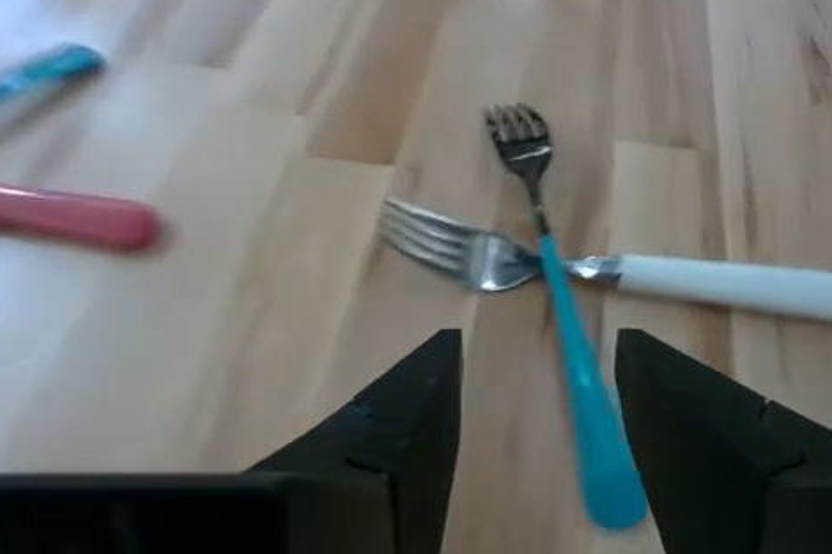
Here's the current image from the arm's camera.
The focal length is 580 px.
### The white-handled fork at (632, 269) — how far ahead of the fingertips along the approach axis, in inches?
3.6

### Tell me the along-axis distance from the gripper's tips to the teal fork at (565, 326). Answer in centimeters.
7.6

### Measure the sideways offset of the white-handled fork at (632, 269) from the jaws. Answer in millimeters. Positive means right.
38

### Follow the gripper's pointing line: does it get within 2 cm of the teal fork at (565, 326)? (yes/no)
No

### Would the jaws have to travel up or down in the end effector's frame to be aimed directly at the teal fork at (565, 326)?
down

